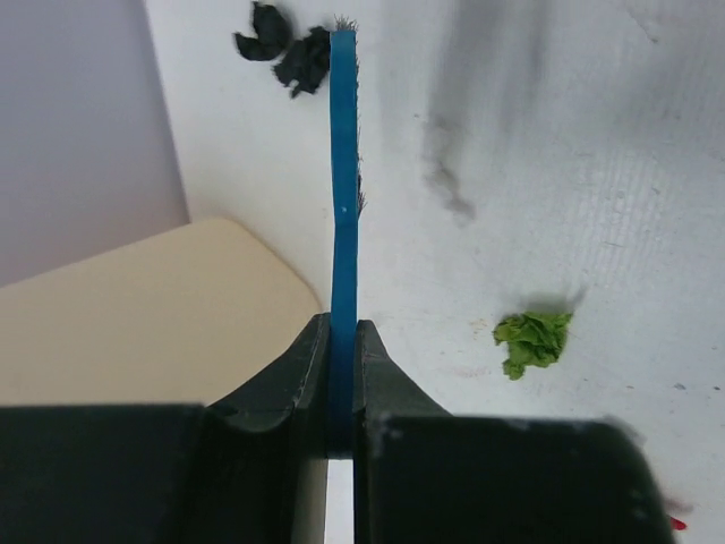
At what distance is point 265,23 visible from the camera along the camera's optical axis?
0.303 m

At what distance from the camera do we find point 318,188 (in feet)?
1.208

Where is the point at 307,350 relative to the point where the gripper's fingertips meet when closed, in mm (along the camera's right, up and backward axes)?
(-8, -1, 37)

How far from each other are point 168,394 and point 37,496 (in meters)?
0.307

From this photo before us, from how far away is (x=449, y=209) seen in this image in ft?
0.993

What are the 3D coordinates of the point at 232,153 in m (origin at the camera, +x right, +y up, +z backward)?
(-0.119, 0.115, -0.415)

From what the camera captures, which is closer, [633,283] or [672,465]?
[633,283]

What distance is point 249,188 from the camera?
0.421 m

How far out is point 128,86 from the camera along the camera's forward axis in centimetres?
42.2

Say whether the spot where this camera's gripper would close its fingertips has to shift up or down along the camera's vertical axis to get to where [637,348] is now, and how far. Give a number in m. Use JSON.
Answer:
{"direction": "down", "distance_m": 0.026}

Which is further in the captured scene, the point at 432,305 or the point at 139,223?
the point at 139,223

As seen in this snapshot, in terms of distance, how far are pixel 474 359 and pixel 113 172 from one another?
0.381 metres

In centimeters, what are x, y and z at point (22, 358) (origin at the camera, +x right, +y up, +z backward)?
(-21.7, -5.2, -28.3)

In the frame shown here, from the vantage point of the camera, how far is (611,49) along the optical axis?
8.34 inches

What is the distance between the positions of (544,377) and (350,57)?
26.2cm

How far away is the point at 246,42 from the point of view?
0.321 meters

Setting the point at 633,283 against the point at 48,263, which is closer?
the point at 633,283

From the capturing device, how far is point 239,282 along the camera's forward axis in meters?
0.394

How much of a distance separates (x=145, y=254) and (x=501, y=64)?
1.032 ft

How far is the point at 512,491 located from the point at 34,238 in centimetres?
47.5

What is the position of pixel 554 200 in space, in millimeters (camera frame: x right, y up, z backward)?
(113, 45, -258)

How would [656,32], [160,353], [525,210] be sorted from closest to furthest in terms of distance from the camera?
[656,32]
[525,210]
[160,353]

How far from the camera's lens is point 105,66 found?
0.400 m

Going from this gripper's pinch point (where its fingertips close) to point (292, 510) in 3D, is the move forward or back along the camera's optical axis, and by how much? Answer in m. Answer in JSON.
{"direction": "back", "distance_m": 0.076}

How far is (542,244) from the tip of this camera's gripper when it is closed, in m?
0.175

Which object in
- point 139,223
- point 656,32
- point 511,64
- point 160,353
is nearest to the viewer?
point 656,32

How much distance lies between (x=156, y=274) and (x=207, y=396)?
0.113m
